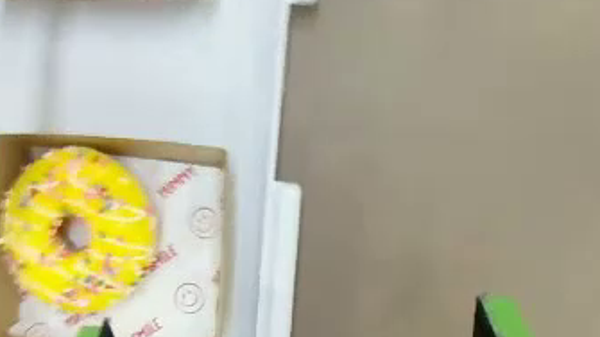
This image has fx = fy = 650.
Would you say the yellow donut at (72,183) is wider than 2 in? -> yes
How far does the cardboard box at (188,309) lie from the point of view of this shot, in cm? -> approx. 36.9 cm
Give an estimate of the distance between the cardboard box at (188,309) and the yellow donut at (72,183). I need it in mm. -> approx. 100 mm
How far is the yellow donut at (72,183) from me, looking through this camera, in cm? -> approx. 34.5 cm
